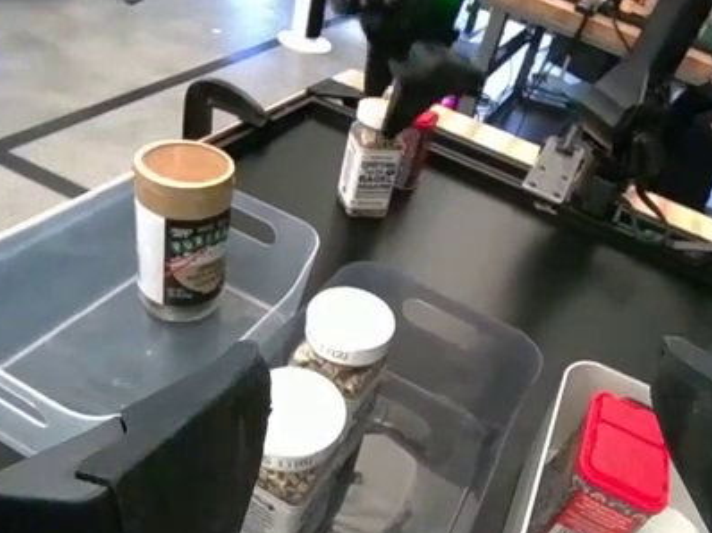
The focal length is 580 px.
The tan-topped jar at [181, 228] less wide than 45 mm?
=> no
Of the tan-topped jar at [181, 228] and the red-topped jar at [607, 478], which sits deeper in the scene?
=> the tan-topped jar
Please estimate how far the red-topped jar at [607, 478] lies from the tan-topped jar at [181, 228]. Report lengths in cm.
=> 28.7 cm
